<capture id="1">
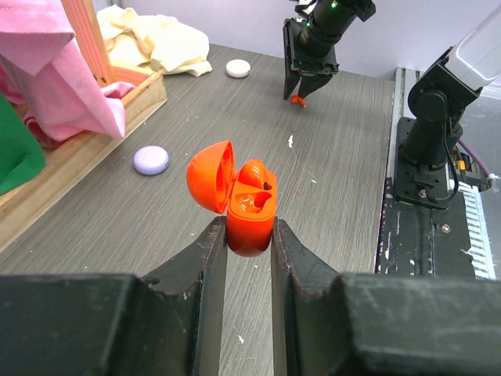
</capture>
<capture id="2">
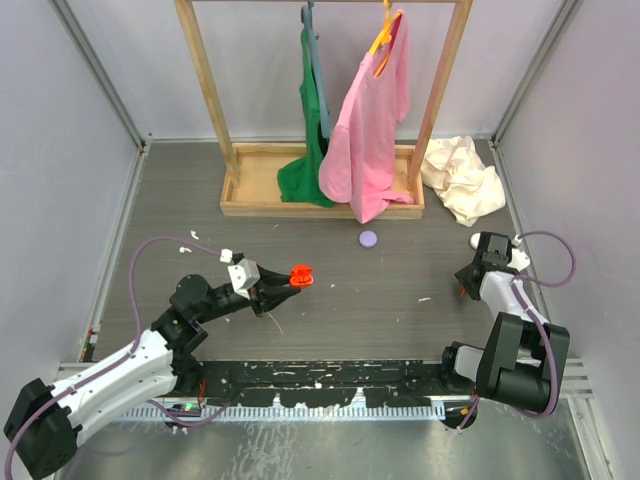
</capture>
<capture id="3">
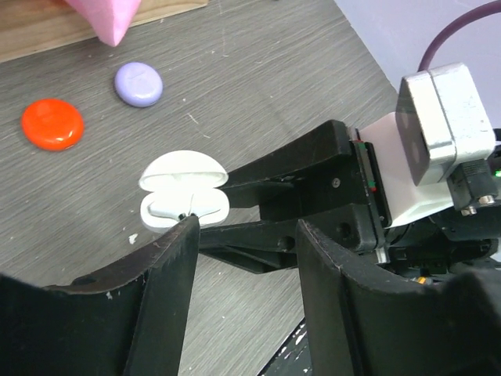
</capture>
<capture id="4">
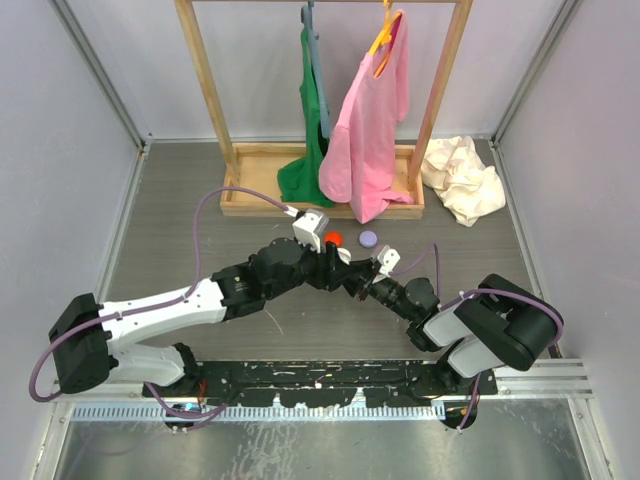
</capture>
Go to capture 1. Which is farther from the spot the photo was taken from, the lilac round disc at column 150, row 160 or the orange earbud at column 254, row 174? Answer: The lilac round disc sits farther back.
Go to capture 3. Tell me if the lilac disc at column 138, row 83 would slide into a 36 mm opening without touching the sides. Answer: no
